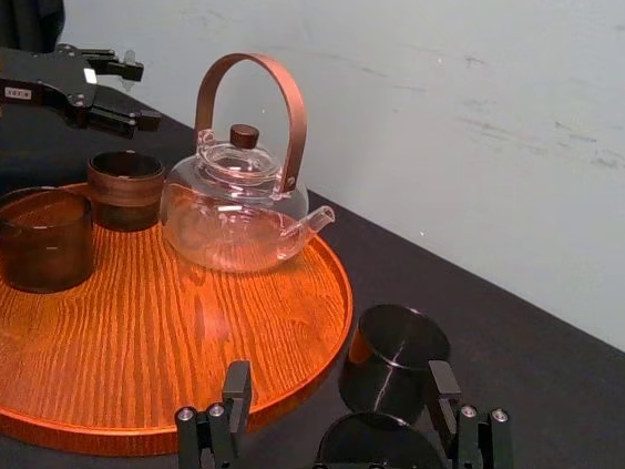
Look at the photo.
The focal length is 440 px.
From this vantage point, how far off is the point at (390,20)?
Estimated at 0.510 meters.
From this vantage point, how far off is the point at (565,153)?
Estimated at 0.436 meters.
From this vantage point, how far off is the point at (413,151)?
Estimated at 0.535 meters.
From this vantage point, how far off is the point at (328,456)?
Estimated at 0.225 meters.
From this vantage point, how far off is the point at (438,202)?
Estimated at 0.532 meters.
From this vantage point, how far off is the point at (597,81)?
Estimated at 0.404 meters.
